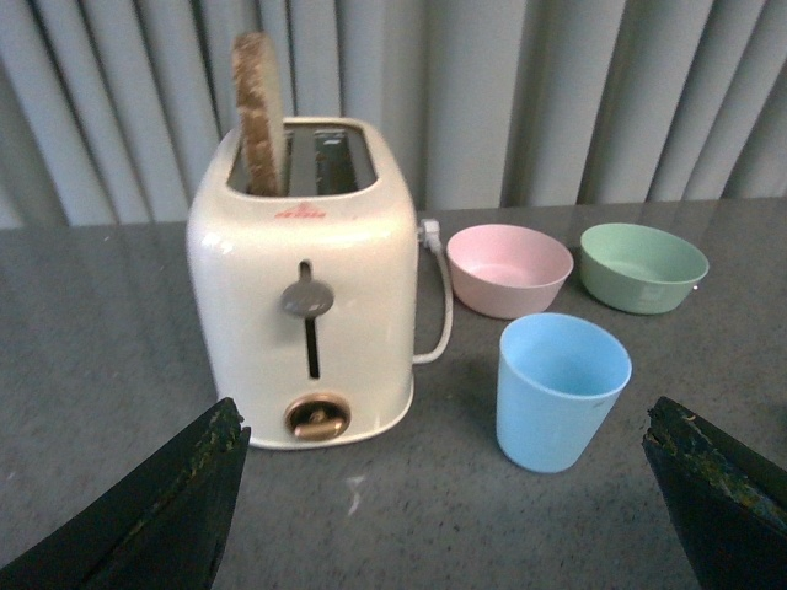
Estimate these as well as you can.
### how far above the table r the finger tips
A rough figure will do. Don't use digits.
nineteen centimetres

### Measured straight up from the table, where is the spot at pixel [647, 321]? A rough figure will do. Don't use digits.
zero centimetres

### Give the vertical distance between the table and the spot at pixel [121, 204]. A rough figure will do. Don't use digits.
two centimetres

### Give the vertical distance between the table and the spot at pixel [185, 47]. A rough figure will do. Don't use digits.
nineteen centimetres

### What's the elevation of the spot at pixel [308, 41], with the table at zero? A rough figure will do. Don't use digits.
twenty centimetres

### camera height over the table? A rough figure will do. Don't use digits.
twenty-seven centimetres

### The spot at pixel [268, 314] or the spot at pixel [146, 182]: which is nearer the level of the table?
the spot at pixel [146, 182]

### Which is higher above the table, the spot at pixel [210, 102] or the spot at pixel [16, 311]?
the spot at pixel [210, 102]

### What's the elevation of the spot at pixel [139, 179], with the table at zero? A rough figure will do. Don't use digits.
five centimetres

